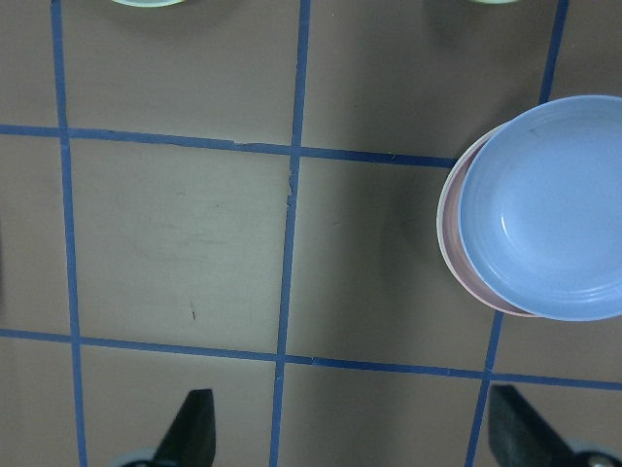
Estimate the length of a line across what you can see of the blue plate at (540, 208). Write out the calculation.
True size ≈ 20.1 cm
Edge pixels: (540, 105), (540, 315)
Apparent size = 315 − 105 = 210 px
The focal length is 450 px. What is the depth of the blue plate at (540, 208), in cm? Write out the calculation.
Depth = focal length × true size / apparent size = 450 × 20.1 / 210 = 43.1 cm
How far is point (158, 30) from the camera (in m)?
0.441
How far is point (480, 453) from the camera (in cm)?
55.2
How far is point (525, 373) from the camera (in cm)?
52.4
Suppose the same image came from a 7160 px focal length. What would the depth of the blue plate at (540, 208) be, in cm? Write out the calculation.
Depth = focal length × true size / apparent size = 7160 × 20.1 / 210 = 685.3 cm
